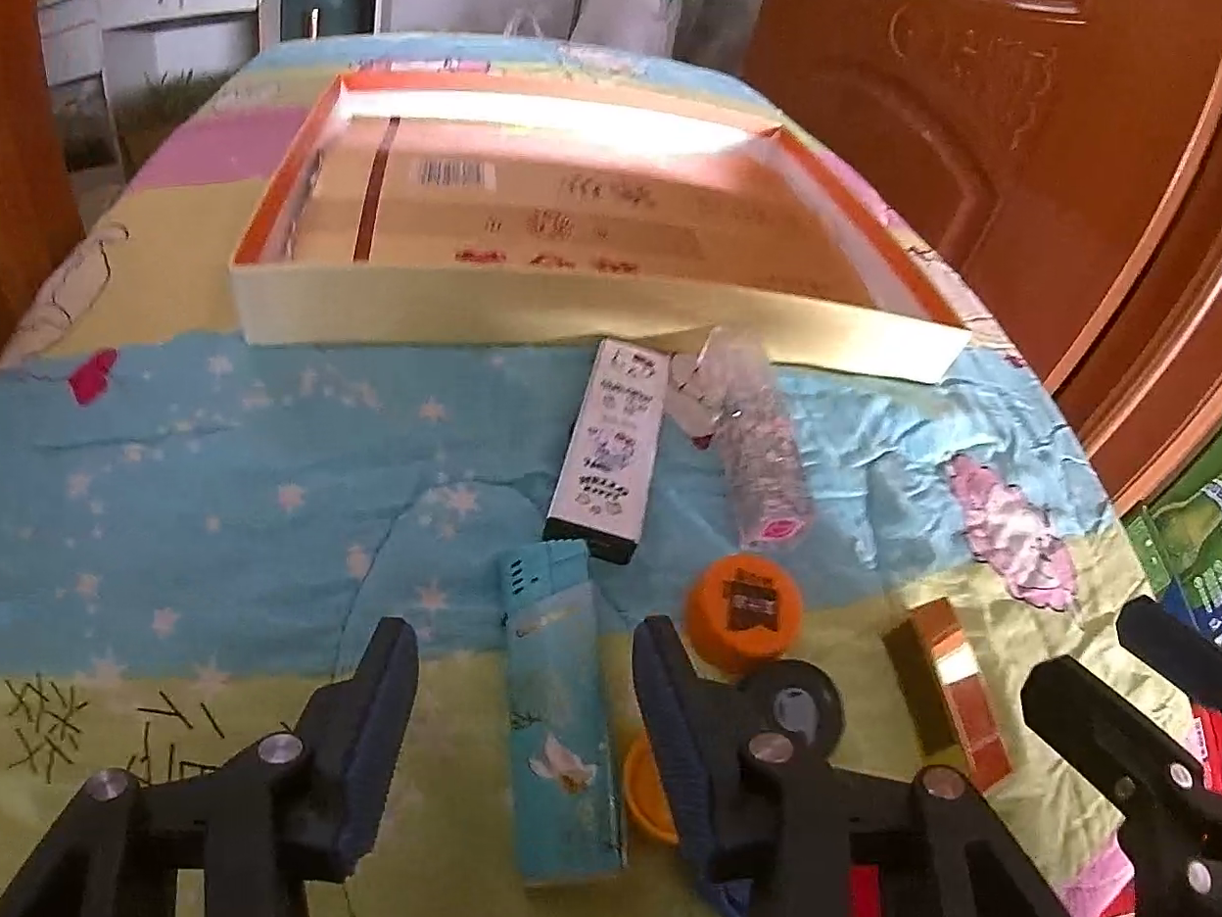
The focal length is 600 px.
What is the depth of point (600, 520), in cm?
15.5
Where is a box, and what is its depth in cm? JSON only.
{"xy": [433, 206], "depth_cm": 24.6}
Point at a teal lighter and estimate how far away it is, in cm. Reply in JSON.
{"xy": [563, 780], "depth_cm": 11.4}
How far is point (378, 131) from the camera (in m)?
0.295
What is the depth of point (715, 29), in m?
1.245
